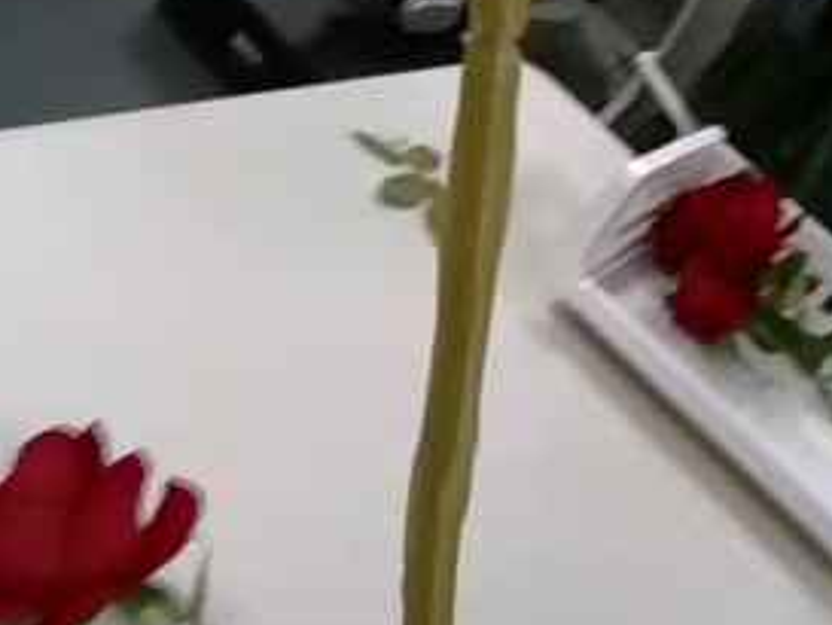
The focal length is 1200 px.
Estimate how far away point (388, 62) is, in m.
2.571
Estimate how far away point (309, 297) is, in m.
0.730
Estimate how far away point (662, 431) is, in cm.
84.8
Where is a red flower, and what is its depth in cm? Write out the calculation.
Pixel: (65, 532)
Opposite edges: (6, 479), (116, 598)
Span in pixels = sqrt((116 - 6)**2 + (598 - 479)**2) = 162 px
Actual span ~ 5.7 cm
Distance = focal length * actual span / span in pixels = 1200 * 5.7 / 162 = 42.2 cm
